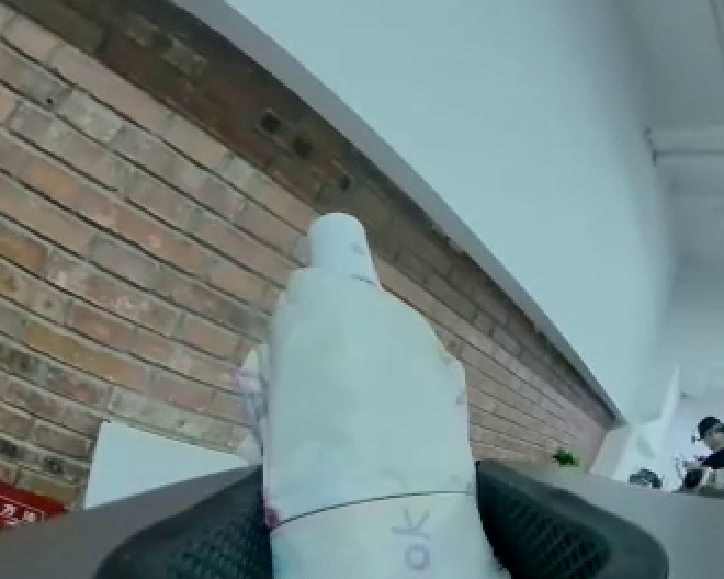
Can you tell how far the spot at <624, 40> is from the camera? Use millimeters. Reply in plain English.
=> That's 1093 mm.
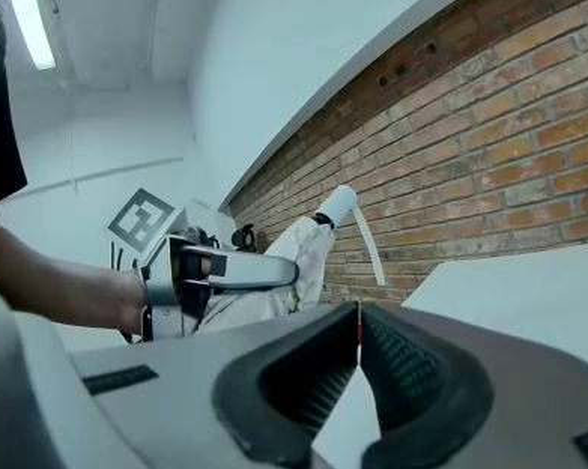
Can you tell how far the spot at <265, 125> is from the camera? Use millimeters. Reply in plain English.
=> That's 1020 mm.
